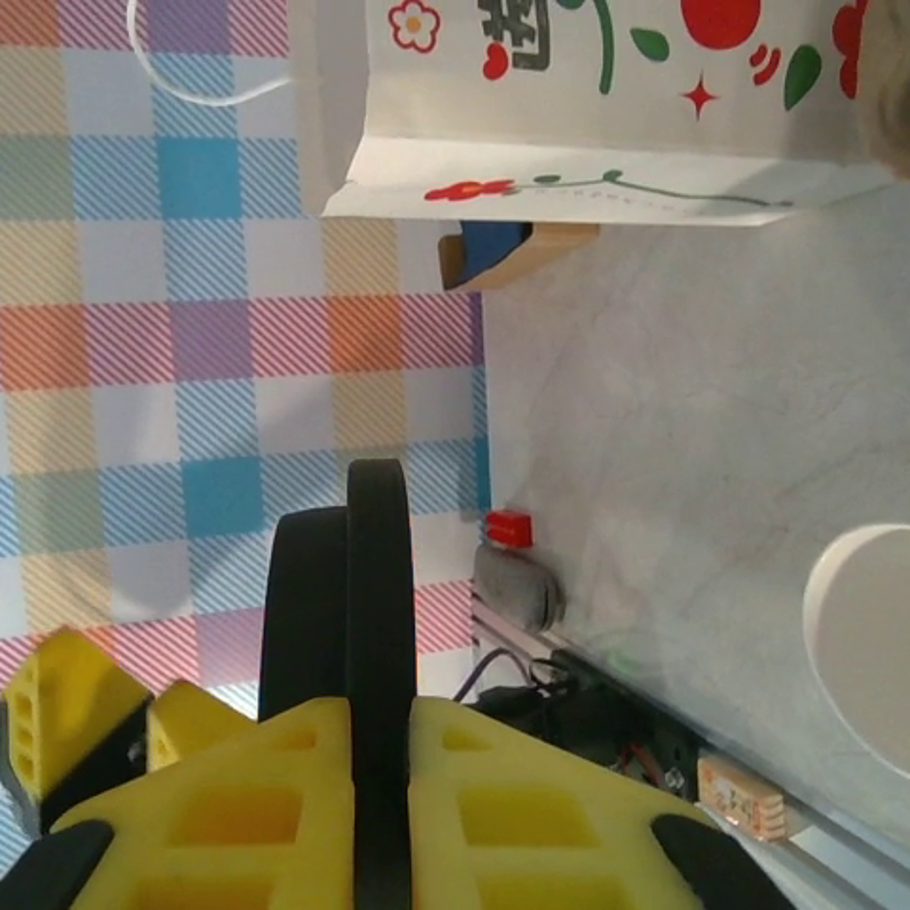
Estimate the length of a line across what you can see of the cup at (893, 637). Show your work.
Physical size ≈ 8.4 cm
Edges: (893, 524), (893, 768)
Size in pixels = 768 − 524 = 244 px
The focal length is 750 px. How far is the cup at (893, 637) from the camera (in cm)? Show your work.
Depth = focal length × physical size / size in pixels = 750 × 8.4 / 244 = 25.8 cm
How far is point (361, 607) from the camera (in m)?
0.096
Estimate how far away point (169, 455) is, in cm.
82.2
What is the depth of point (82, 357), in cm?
79.1
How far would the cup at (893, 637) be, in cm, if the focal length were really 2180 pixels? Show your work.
Depth = focal length × physical size / size in pixels = 2180 × 8.4 / 244 = 75.0 cm
